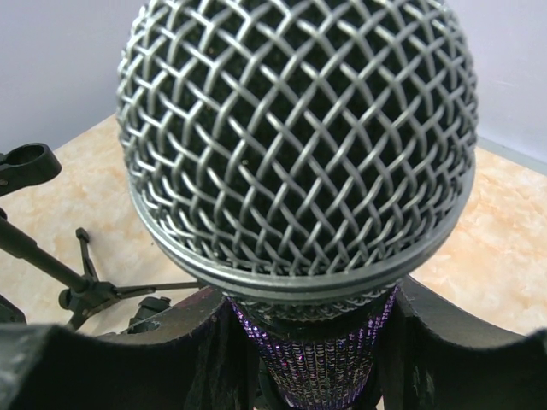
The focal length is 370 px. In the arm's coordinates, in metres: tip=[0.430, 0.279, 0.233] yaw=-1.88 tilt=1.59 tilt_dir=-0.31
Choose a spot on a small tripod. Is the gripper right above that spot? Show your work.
Small tripod: pixel (19, 170)
Where the gripper would land: (355, 399)
Error right in the picture ≈ -0.223 m
Error up in the picture ≈ 0.110 m
Picture right, in the arm's axes = (cos(yaw), sin(yaw)) = (cos(-1.88), sin(-1.88)) = (-0.304, -0.953)
Picture up, in the arm's axes = (-sin(yaw), cos(yaw)) = (0.953, -0.304)
Move = error right · picture right + error up · picture up = -0.223 · (-0.304, -0.953) + 0.110 · (0.953, -0.304) = (0.173, 0.179) m
New position = tip + move = (0.430, 0.279) + (0.173, 0.179) = (0.603, 0.458) m
Distance to move = √(0.173² + 0.179²) = 0.249 m
Lined up (within 0.02 m)? 0.249 ≥ 0.02, so no
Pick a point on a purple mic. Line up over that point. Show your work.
Purple mic: pixel (298, 119)
Where the gripper would land: (355, 399)
Error right in the picture ≈ 0.011 m (measured parallel to the ground, though from here the point appears left of the landing spot)
Error up in the picture ≈ -0.040 m (measured parallel to the ground, though from here the point appears above the landing spot)
Picture right, in the arm's axes = (cos(yaw), sin(yaw)) = (cos(-1.88), sin(-1.88)) = (-0.304, -0.953)
Picture up, in the arm's axes = (-sin(yaw), cos(yaw)) = (0.953, -0.304)
Move = error right · picture right + error up · picture up = 0.011 · (-0.304, -0.953) + (-0.040) · (0.953, -0.304) = (-0.041, 0.002) m
New position = tip + move = (0.430, 0.279) + (-0.041, 0.002) = (0.389, 0.281) m
Distance to move = √((-0.041)² + 0.002²) = 0.041 m
Lined up already (within 0.02 m)? 0.041 ≥ 0.02, so no
